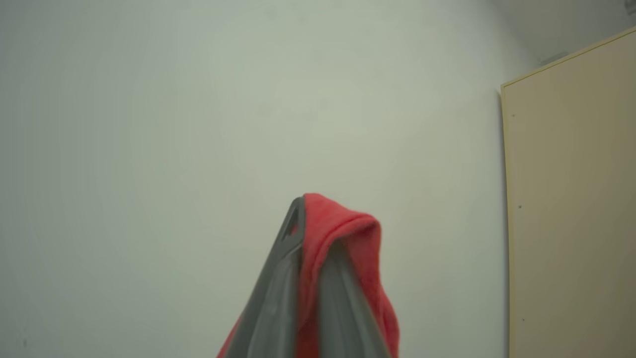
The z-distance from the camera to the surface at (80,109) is 0.403 m.
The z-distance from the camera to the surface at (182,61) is 0.459 m.
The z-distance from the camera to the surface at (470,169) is 0.813 m.
